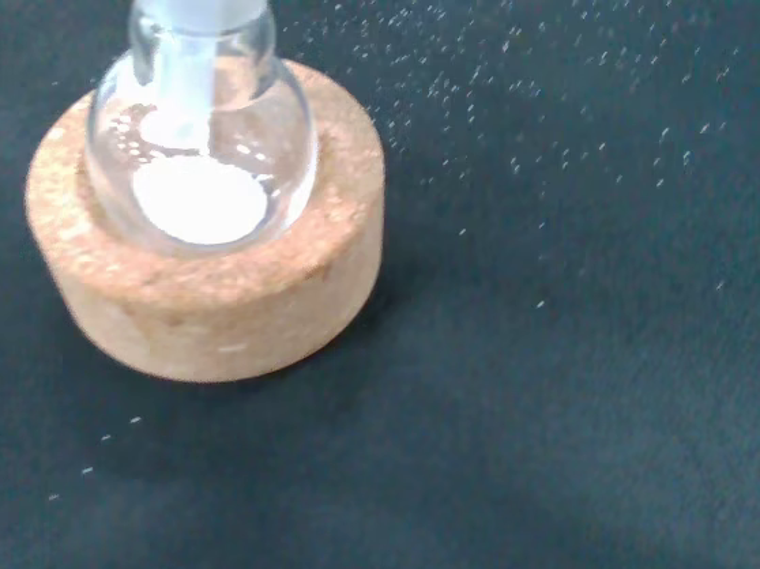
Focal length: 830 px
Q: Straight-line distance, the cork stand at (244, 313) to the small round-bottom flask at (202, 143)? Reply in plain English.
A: approx 3.5 cm
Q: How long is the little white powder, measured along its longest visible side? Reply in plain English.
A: Estimated 2.6 cm.
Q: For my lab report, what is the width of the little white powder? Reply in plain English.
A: It's about 1.7 cm across.
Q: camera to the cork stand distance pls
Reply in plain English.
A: Maybe 16.6 cm.
